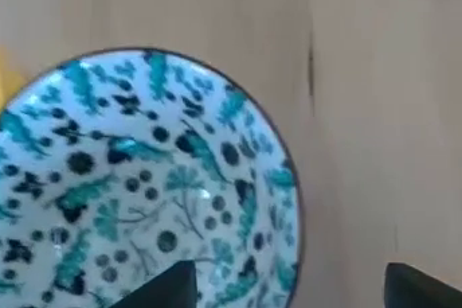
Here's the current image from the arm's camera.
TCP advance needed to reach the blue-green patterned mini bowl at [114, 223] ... 4.9 centimeters.
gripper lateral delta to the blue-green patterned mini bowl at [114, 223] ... Left by 6.0 centimeters.
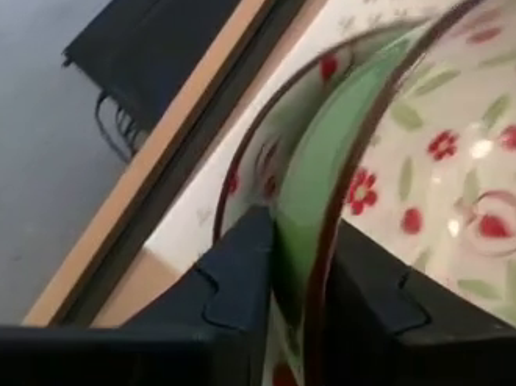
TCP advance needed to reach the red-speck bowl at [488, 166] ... 3.4 centimeters.
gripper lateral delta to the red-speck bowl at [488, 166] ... Right by 5.9 centimeters.
